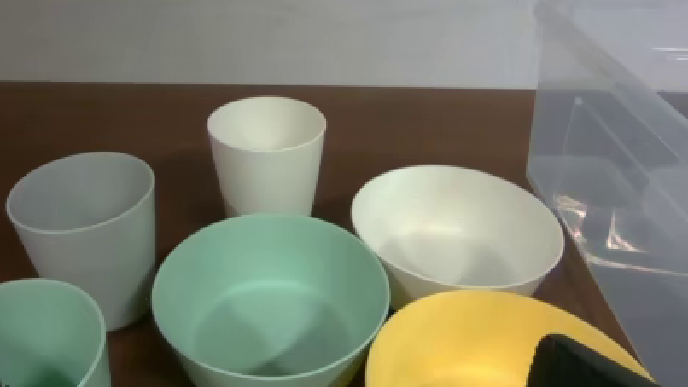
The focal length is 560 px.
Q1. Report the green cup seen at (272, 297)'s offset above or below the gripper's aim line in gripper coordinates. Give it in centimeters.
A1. down 14.1

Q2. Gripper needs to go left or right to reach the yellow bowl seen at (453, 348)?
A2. right

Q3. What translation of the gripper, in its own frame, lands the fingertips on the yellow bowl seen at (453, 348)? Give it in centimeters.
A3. right 9.2, down 13.0 and forward 14.0

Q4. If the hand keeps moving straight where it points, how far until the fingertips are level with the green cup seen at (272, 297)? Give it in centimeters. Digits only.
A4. 19.3

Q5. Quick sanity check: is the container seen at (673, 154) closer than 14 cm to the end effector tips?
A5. no

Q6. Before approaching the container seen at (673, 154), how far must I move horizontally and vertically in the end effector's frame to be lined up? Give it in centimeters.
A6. right 17.0 and down 2.3

